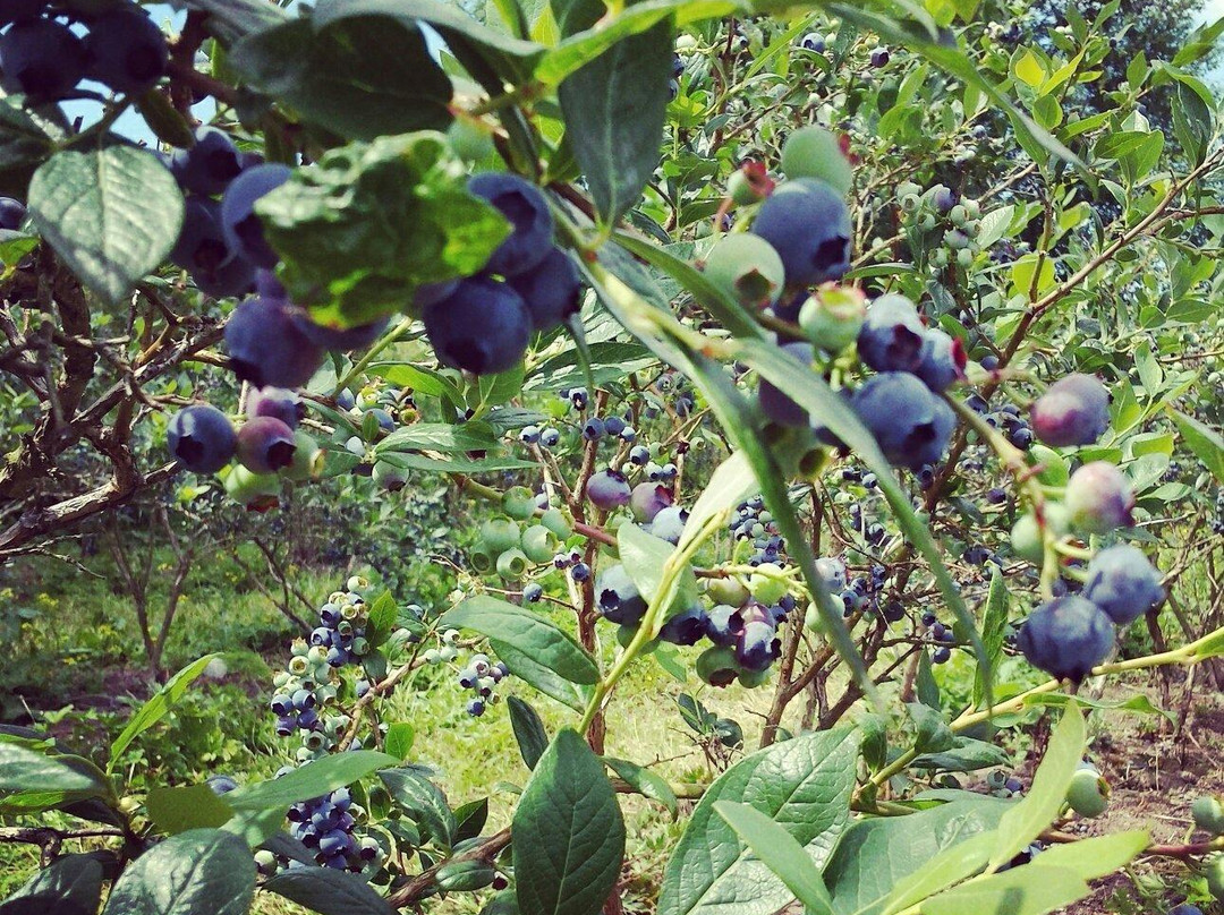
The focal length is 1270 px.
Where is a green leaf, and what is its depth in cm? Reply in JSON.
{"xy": [870, 455], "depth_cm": 14.4}
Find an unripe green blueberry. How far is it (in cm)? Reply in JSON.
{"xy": [747, 270], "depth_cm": 17.6}
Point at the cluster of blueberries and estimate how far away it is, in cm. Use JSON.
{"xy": [1082, 514], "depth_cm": 18.7}
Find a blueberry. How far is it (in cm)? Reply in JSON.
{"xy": [1067, 638], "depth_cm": 20.1}
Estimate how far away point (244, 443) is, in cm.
24.8
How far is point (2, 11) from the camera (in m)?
0.18
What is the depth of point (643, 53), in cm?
17.6
